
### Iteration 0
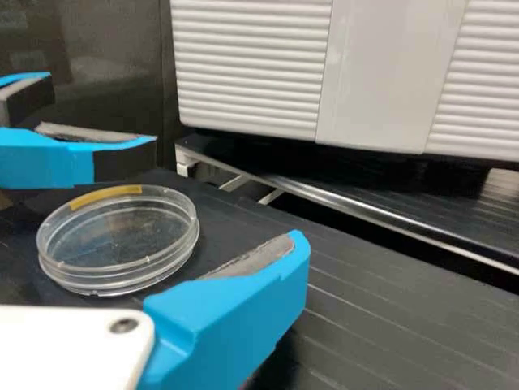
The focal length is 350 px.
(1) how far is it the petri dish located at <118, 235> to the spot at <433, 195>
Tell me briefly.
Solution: Around 0.239m, point to point.

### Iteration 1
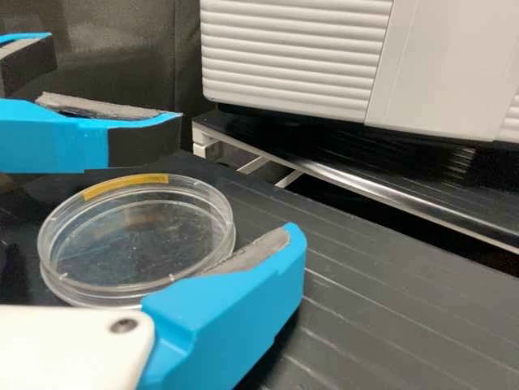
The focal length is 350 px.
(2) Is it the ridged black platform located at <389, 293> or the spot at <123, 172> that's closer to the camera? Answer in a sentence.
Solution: That's the ridged black platform located at <389, 293>.
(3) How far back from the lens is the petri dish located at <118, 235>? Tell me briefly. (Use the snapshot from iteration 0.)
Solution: 0.227m from the camera.
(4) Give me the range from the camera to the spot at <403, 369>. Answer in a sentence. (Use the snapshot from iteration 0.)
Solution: It's about 0.156m away.

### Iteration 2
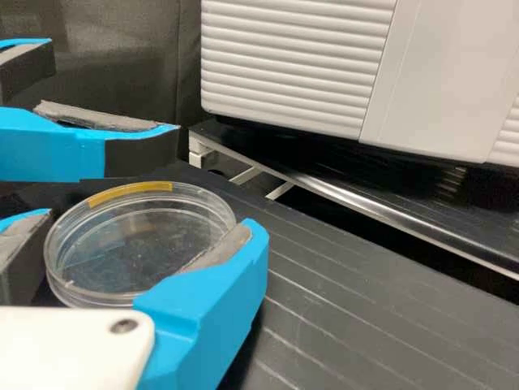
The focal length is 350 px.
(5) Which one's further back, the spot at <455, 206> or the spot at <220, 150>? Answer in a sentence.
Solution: I'd go with the spot at <220, 150>.
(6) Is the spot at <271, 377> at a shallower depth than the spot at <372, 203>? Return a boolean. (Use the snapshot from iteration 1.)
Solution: True

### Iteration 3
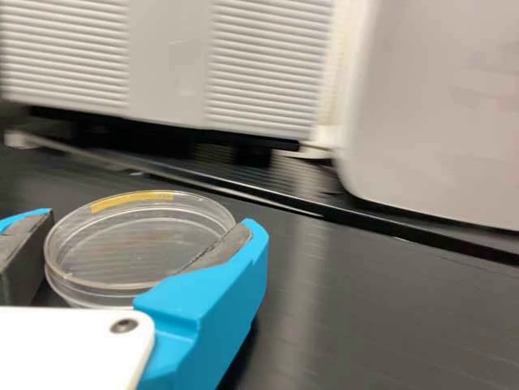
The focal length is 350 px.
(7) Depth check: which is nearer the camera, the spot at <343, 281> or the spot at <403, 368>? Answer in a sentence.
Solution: The spot at <403, 368> is nearer the lens.
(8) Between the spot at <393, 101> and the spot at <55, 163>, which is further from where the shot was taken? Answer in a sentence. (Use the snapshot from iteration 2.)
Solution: I'd go with the spot at <393, 101>.
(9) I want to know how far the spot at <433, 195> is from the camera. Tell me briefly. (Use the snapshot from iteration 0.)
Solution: Close to 0.286m.
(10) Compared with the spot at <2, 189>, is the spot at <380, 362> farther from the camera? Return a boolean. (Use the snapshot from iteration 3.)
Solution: False
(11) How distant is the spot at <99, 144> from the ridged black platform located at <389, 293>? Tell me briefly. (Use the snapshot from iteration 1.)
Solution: approx 0.161m
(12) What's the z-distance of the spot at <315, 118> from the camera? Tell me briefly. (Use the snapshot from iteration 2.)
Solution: Approximately 0.242m.
